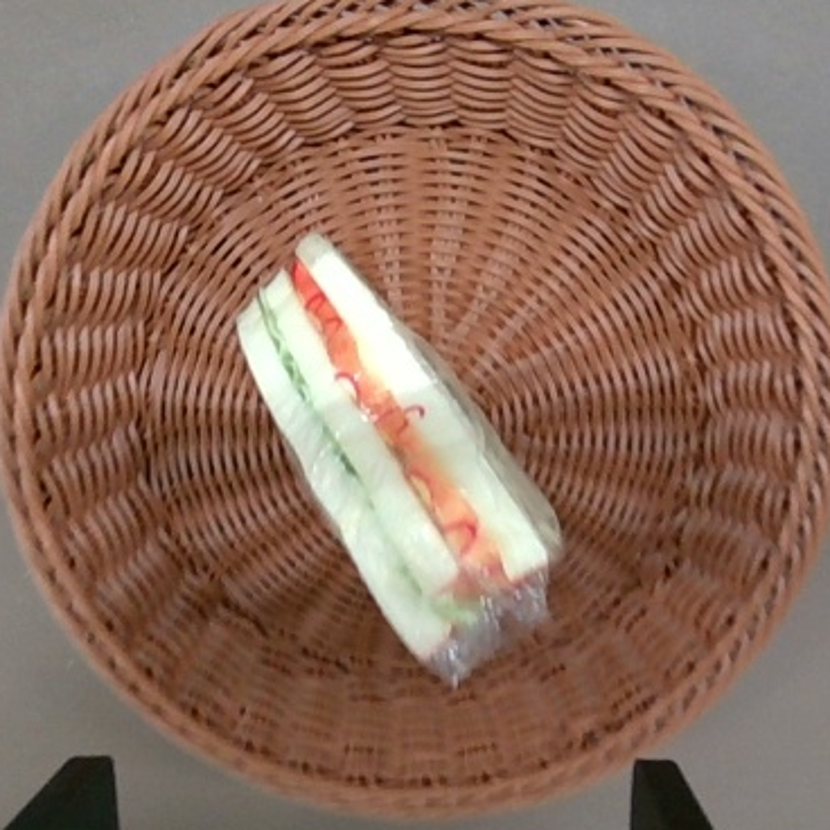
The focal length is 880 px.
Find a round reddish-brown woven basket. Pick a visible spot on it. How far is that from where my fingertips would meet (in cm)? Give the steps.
Where the fingertips would meet: pixel (381, 772), depth ≈ 16.3 cm
Round reddish-brown woven basket: pixel (127, 210), depth ≈ 29.3 cm
Forward = object depth − fingertip depth = 29.3 − 16.3 = 13.0 cm
Right of the fingertips ≈ -9.5 cm
Down from the fingertips ≈ -14.7 cm
Total distance = √(forward² + right² + down²) = √(13.0² + (-9.5)² + (-14.7)²) = 21.8 cm
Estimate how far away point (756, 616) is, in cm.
31.9
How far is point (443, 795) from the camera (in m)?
0.34
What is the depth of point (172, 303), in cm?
32.9
